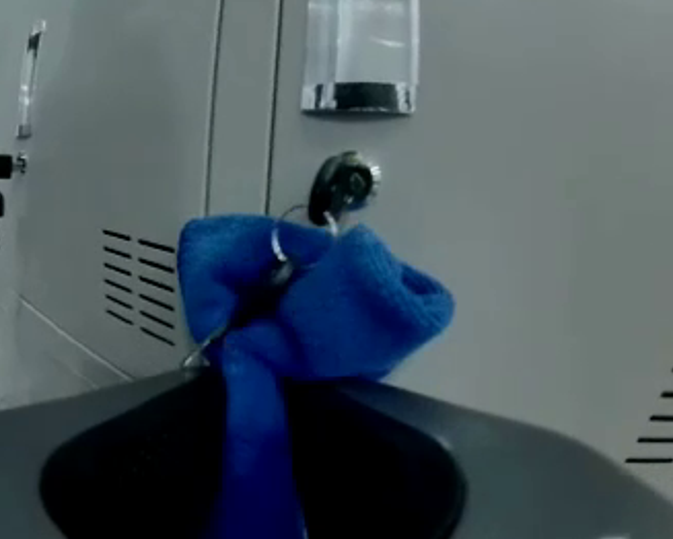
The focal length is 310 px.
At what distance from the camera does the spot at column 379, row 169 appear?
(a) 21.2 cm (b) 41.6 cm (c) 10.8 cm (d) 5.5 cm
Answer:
c
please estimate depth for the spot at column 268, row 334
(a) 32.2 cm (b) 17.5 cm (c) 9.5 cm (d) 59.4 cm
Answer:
c
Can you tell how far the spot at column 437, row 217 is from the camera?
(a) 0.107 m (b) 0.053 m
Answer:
a
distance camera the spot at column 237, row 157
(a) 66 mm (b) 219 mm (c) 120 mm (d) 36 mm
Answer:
c
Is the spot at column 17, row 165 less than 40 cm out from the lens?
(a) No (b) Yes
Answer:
b
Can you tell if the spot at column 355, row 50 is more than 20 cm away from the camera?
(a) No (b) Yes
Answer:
a
